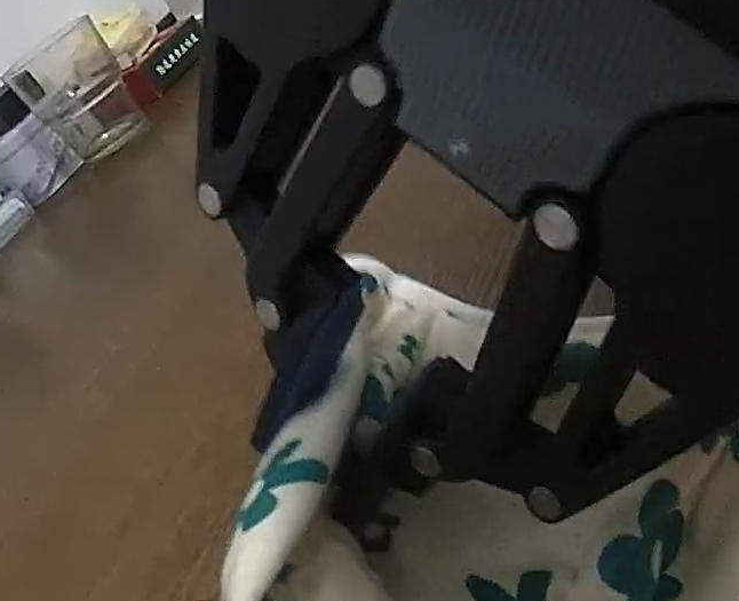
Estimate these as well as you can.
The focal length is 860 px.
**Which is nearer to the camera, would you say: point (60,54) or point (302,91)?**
point (302,91)

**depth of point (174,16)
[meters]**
0.824

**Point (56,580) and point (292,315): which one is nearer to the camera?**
point (292,315)

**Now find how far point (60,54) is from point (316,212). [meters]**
0.559

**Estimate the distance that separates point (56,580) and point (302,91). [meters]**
0.203

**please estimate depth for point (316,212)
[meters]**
0.154

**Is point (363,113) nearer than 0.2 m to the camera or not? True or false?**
true

